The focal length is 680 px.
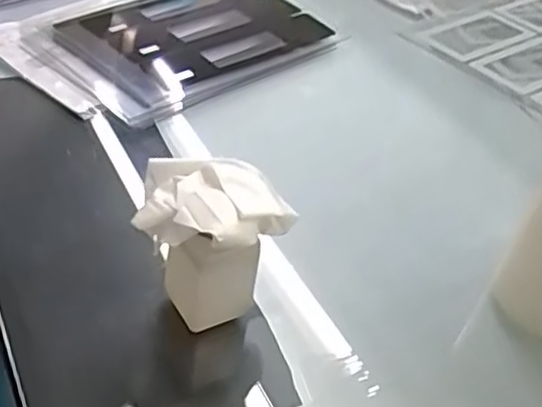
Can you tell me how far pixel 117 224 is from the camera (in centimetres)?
58.5

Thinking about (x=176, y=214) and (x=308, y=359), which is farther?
(x=308, y=359)

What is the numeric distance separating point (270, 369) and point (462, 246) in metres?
0.423

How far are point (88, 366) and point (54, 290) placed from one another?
7.5cm

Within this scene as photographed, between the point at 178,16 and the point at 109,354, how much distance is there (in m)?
0.552

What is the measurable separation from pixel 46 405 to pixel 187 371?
0.120 meters

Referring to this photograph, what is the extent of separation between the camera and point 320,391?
76.4 centimetres

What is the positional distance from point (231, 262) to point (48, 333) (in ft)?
0.558

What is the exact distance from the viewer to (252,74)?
82.2cm

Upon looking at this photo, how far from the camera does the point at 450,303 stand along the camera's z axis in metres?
0.930

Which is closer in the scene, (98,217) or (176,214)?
(176,214)

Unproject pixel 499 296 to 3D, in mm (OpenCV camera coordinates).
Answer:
(189, 78, 580)

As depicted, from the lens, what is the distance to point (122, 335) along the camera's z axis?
1.746 ft

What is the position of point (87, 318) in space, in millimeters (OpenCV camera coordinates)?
(-145, 91, 521)

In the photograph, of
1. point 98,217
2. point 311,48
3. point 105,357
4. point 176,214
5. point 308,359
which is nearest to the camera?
point 176,214

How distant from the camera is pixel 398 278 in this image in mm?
968

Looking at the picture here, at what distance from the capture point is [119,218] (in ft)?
1.927

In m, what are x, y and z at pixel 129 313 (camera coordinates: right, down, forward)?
(-0.113, 0.087, 0.526)

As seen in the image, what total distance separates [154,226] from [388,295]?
0.578m

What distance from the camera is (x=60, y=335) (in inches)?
20.56

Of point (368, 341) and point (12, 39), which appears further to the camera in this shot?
point (368, 341)

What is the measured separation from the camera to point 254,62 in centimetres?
85.2

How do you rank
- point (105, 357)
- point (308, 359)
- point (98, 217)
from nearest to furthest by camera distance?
point (105, 357) → point (98, 217) → point (308, 359)
